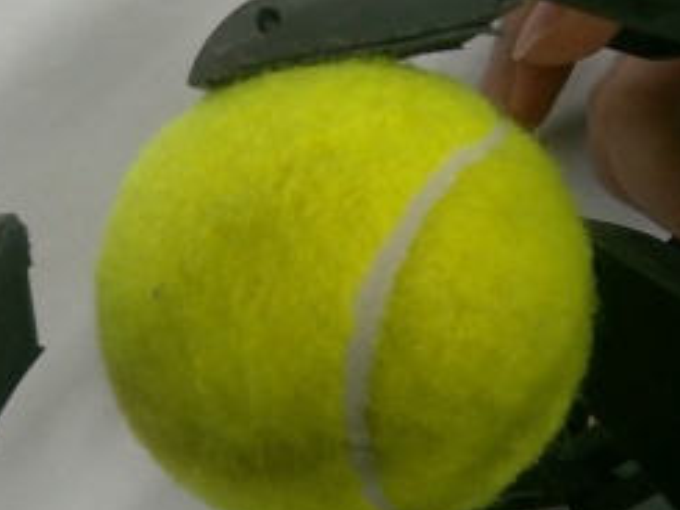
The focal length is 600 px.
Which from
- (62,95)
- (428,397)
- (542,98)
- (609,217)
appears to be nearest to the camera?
(428,397)

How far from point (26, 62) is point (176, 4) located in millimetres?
40

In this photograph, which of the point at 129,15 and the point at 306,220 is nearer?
the point at 306,220

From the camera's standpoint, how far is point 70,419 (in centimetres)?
15.4

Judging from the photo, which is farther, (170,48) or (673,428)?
(170,48)

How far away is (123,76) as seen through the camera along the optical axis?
0.15 m

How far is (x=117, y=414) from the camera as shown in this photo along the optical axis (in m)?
0.16

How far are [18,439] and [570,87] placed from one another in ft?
0.63

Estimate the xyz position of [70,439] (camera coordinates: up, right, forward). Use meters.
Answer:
(-0.051, -0.074, 0.154)

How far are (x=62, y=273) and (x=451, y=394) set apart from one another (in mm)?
118

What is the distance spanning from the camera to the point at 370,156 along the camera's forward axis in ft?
0.22

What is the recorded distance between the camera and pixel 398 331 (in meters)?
0.06

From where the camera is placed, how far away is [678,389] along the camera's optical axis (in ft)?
0.24

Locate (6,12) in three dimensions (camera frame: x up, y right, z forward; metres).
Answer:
(0.057, -0.078, 0.134)

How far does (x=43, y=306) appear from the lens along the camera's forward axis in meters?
0.15

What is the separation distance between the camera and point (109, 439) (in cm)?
15.9

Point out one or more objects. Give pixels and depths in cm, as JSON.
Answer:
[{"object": "tennis ball", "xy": [345, 306], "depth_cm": 6.2}]
